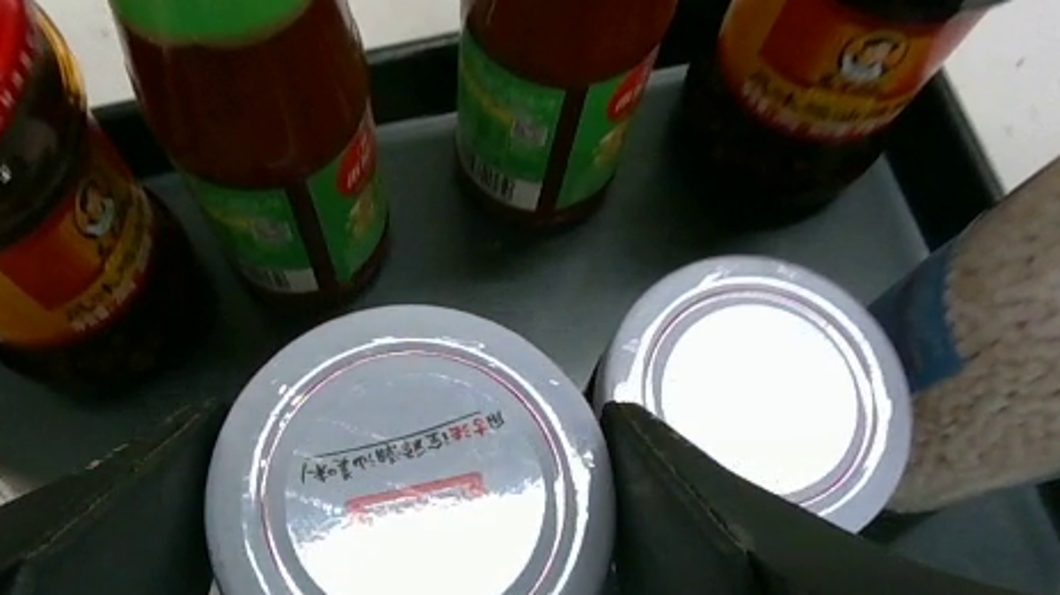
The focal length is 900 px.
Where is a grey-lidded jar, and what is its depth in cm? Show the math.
Position in the image: (410, 484)
Edge pixels: (207, 513), (612, 513)
Apparent span = 612 - 207 = 405 px
Actual span: about 5.9 cm
Depth = focal length * actual span / apparent span = 900 * 5.9 / 405 = 13.1 cm
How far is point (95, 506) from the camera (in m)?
0.098
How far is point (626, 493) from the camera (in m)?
0.129
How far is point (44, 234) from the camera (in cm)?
19.3
